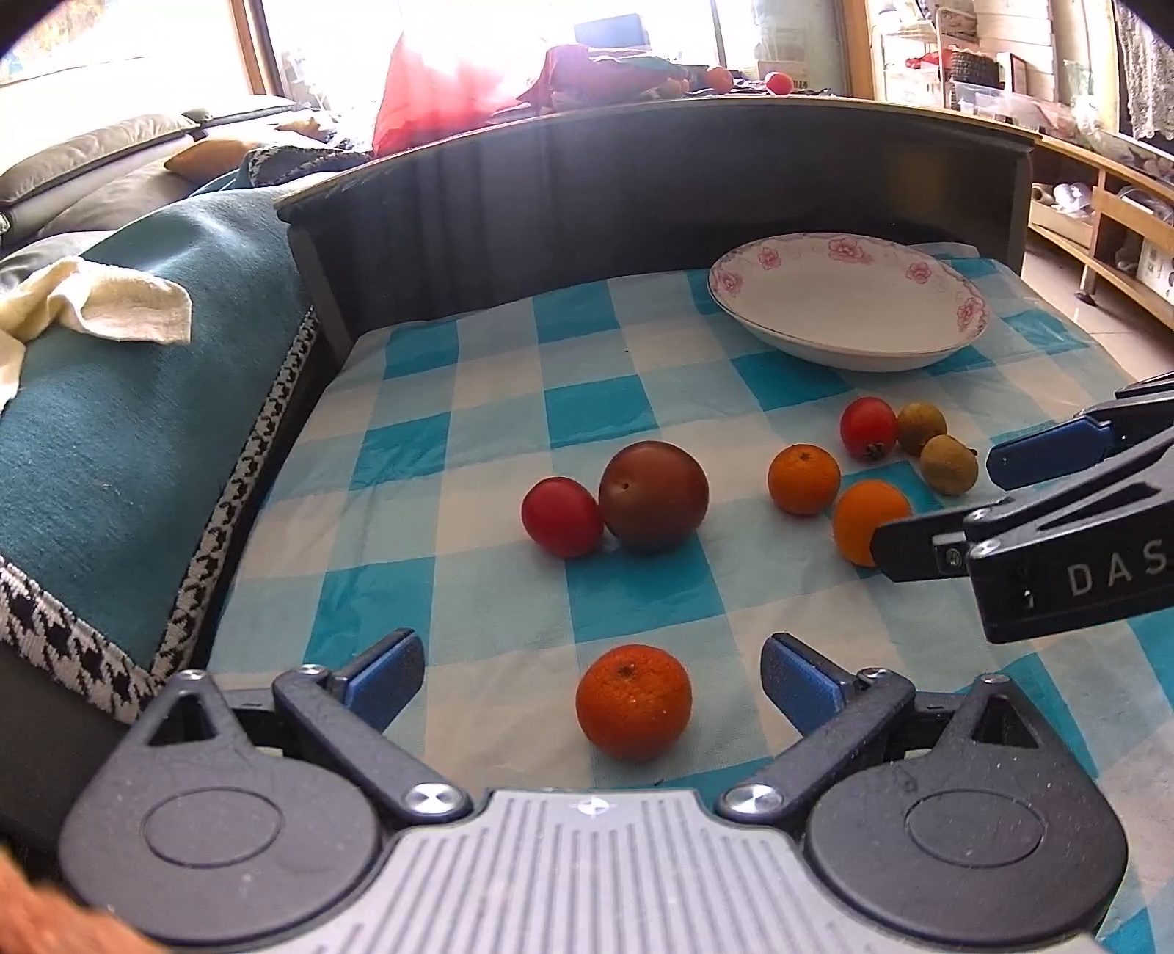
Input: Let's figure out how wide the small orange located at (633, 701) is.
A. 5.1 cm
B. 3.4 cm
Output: B
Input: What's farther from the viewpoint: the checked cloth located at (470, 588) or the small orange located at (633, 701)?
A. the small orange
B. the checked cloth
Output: B
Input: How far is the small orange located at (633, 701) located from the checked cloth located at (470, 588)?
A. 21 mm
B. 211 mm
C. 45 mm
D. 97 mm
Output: D
